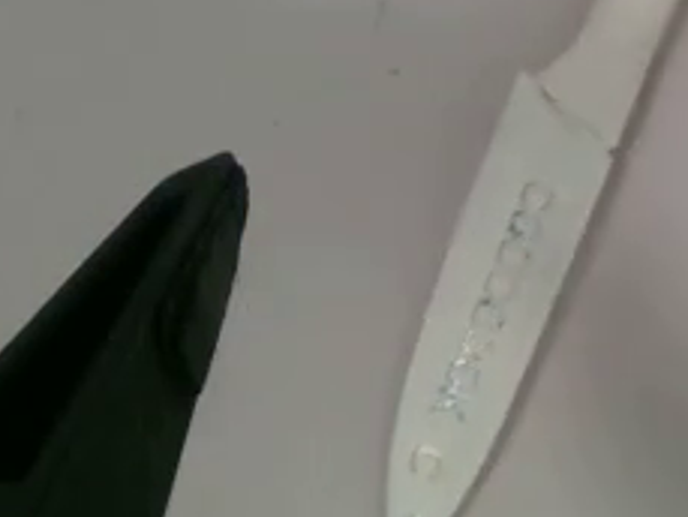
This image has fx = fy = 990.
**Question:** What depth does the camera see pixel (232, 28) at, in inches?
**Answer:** 9.5

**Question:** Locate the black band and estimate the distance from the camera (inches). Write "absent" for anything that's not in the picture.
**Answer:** absent

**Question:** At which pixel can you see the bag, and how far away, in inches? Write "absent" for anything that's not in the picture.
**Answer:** absent

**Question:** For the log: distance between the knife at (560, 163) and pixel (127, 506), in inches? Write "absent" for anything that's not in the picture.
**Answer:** 5.6

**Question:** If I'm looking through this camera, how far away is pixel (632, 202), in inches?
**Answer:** 8.4

